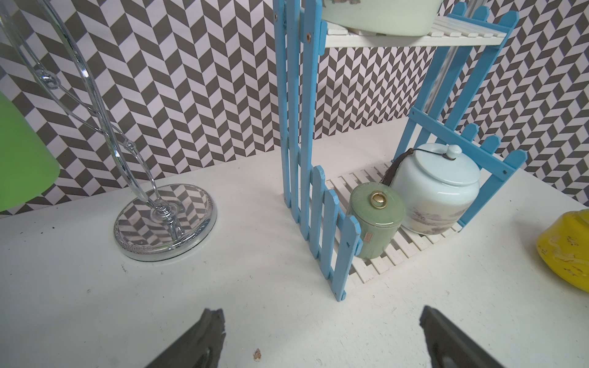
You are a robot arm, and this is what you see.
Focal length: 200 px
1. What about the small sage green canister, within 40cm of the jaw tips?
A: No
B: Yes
B
